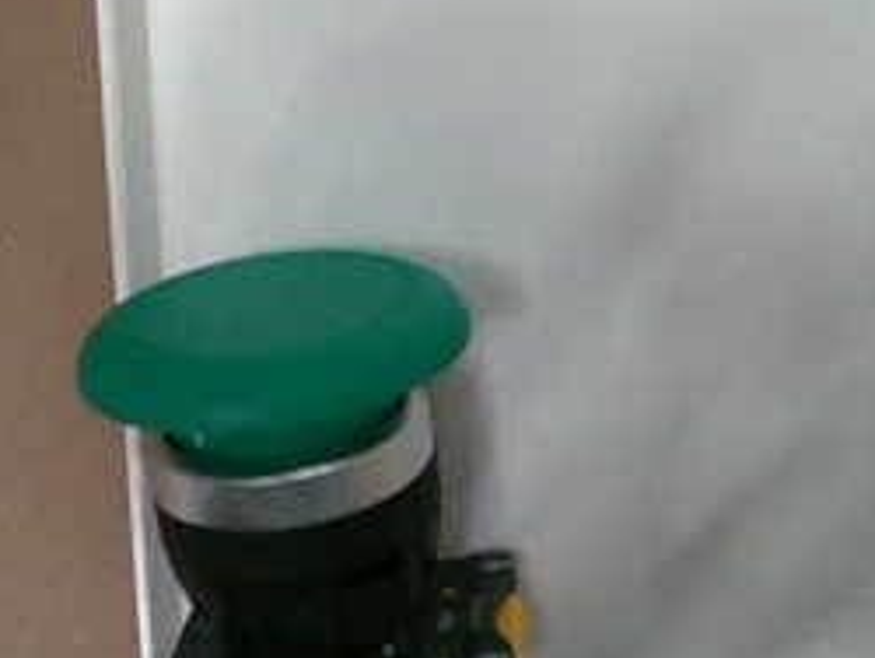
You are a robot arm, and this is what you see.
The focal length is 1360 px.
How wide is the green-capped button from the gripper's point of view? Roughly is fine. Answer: 37 mm
